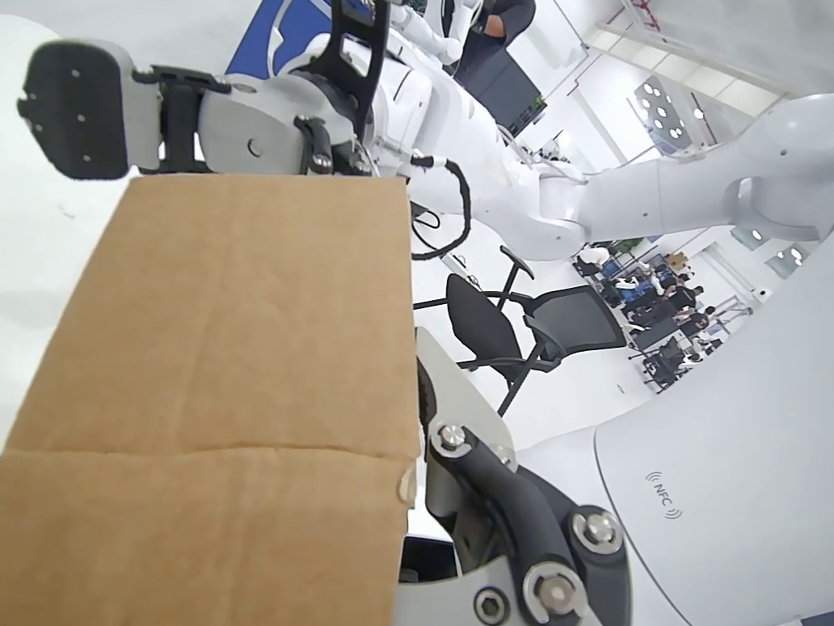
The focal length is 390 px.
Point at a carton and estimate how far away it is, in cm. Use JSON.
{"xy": [227, 385], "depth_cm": 6.8}
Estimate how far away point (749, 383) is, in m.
0.299
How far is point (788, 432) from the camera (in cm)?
26.6
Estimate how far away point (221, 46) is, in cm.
249.8
